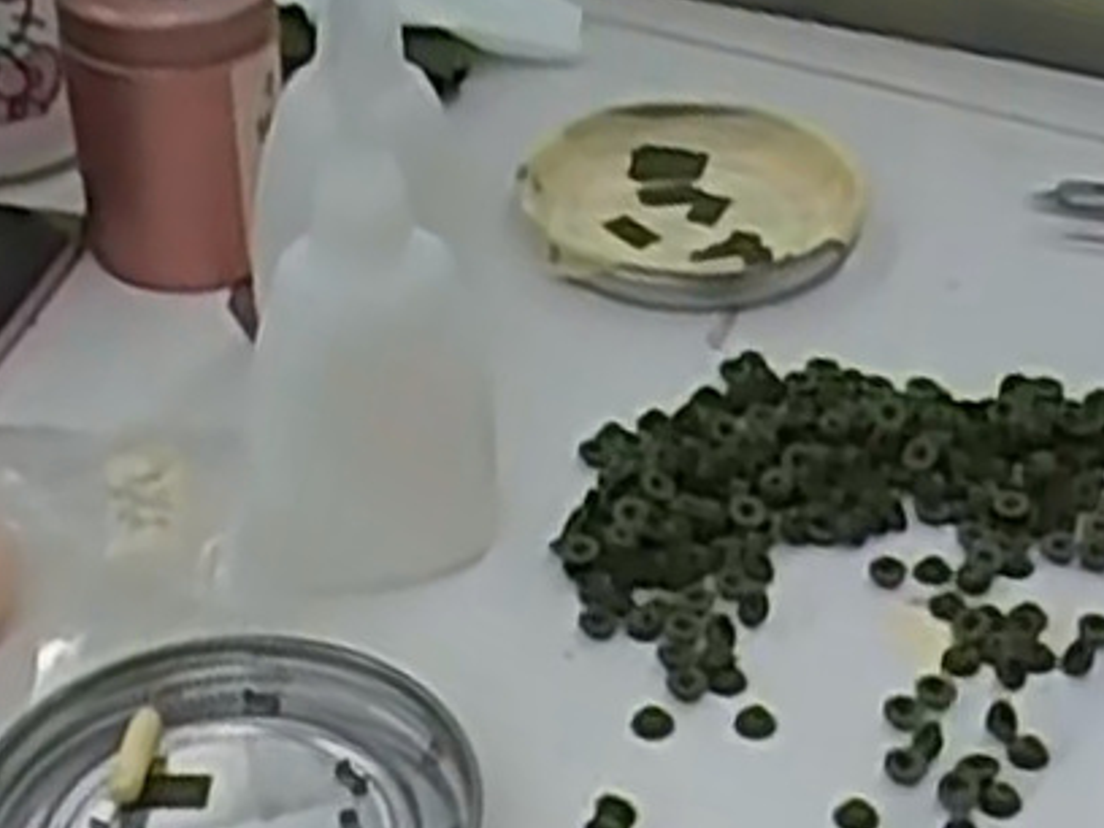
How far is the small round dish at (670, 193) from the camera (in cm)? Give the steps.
Edges: (517, 206), (866, 206)
True size ≈ 8.3 cm
Size in pixels = 866 - 517 = 349 px
Focal length ≈ 2060 px
Distance = focal length × true size / size in pixels = 2060 × 8.3 / 349 = 49.0 cm
